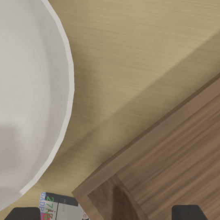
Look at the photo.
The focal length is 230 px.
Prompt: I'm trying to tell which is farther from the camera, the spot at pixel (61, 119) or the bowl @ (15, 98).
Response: The bowl @ (15, 98)

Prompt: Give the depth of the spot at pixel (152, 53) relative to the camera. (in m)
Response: 0.178 m

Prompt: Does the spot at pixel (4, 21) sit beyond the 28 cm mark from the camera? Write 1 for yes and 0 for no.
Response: 0

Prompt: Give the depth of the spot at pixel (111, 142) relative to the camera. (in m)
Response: 0.178 m

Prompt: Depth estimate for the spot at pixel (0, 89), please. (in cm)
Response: 19.0 cm

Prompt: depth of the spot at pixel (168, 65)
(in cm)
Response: 17.5 cm

